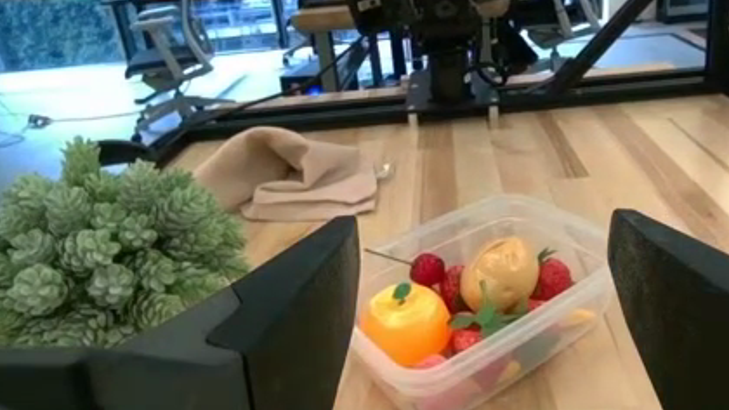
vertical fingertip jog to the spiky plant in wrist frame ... 0.09 metres down
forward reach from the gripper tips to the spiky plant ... 0.14 metres
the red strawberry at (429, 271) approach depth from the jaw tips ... 0.21 metres
